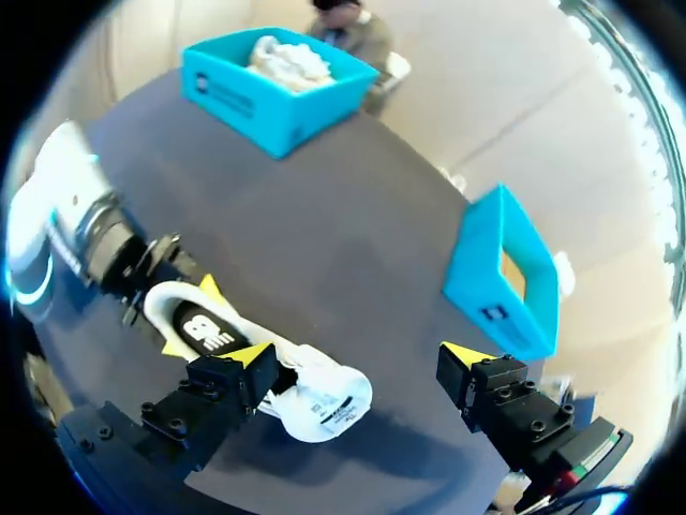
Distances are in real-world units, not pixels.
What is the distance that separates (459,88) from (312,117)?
1.308m

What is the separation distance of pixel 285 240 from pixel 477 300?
369 mm

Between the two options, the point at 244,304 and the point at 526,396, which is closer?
the point at 526,396

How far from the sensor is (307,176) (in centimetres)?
38.3

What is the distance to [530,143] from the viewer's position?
1035 mm

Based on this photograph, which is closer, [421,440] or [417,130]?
[421,440]

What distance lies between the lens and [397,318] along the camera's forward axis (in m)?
0.376

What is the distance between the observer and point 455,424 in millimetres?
360

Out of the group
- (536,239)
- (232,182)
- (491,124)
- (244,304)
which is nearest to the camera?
(244,304)

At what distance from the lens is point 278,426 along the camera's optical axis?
9.51 inches

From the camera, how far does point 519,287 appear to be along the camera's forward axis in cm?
60.1

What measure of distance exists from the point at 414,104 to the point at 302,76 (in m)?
1.221

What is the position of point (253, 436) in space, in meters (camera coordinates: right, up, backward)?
(-0.146, -0.240, -0.221)

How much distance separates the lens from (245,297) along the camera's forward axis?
28.2cm

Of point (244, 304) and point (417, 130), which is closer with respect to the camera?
point (244, 304)

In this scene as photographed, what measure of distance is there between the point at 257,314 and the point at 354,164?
0.346 meters

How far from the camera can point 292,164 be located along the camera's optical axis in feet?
1.239

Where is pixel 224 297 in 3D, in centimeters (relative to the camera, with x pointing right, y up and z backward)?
(-18.4, -4.6, -26.9)

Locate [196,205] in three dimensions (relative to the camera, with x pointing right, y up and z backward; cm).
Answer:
(-25.5, 9.2, -28.0)

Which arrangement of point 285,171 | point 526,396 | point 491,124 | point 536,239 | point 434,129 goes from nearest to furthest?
point 526,396, point 285,171, point 536,239, point 491,124, point 434,129

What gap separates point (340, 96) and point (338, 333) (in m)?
0.438

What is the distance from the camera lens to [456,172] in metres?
1.576

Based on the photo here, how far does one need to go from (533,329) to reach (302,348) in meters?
0.460
